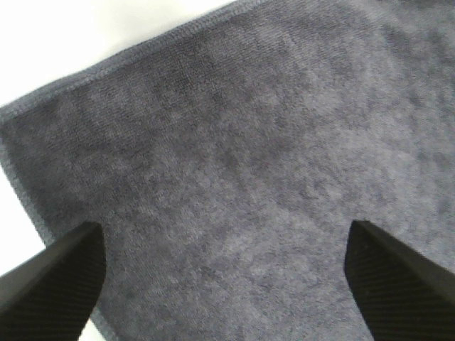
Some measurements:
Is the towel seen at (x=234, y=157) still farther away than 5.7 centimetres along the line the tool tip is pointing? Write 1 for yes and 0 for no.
1
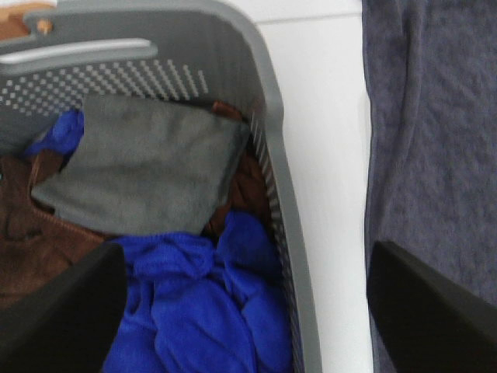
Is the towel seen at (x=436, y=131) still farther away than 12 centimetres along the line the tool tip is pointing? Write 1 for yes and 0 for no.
1
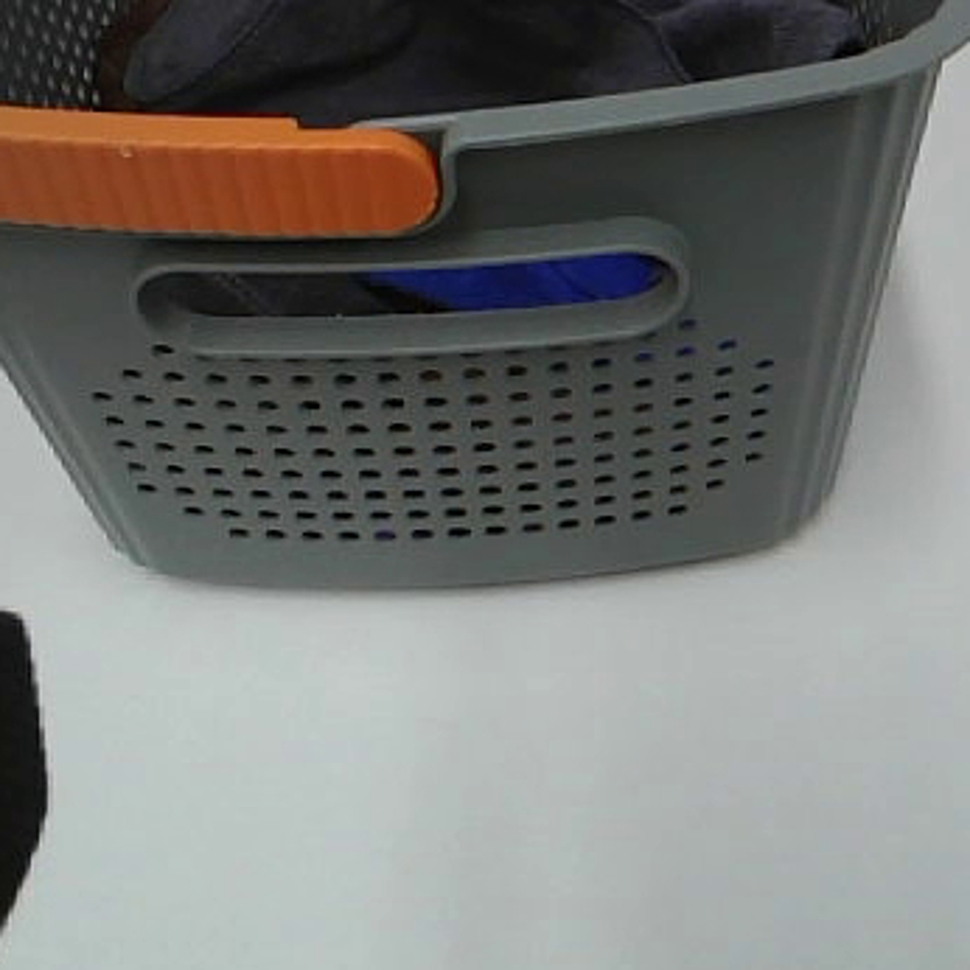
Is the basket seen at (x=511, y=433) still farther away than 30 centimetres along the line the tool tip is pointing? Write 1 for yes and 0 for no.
0
